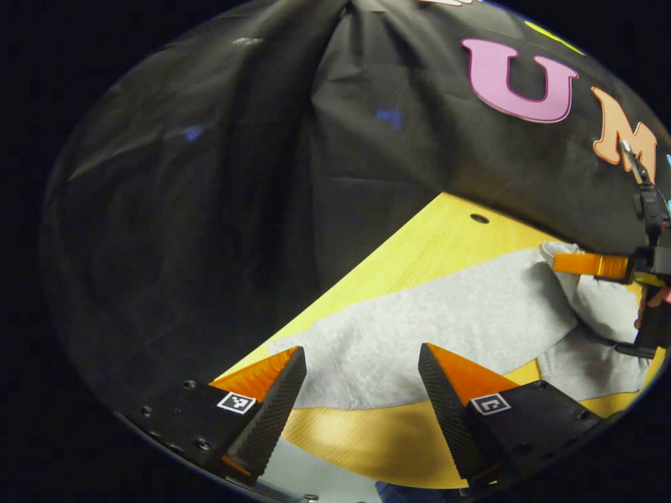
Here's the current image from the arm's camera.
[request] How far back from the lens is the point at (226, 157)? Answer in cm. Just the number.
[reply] 34.0
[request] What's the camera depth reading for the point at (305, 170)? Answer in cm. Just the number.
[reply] 57.8
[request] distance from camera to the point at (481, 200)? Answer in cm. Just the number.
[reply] 52.2
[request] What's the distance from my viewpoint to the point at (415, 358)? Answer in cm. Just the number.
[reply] 17.7
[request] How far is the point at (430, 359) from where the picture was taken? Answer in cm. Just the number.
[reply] 11.5
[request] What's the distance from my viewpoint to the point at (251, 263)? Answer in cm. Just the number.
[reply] 50.5
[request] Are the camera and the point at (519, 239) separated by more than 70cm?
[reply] No.
